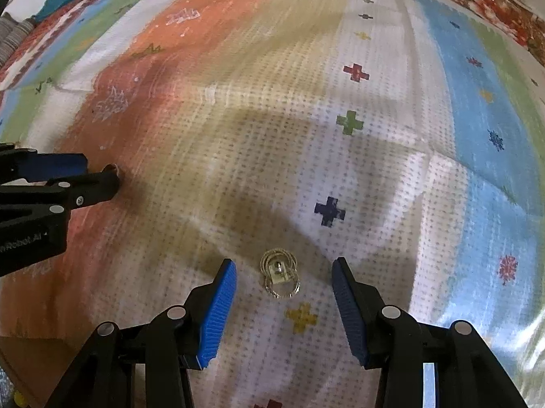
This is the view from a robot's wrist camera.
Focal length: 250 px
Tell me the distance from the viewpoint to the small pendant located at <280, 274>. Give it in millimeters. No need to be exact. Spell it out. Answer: One hundred twenty millimetres.
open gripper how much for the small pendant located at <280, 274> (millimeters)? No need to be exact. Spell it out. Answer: Seventeen millimetres.
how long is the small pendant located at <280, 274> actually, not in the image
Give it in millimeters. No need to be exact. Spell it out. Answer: Twenty-five millimetres.
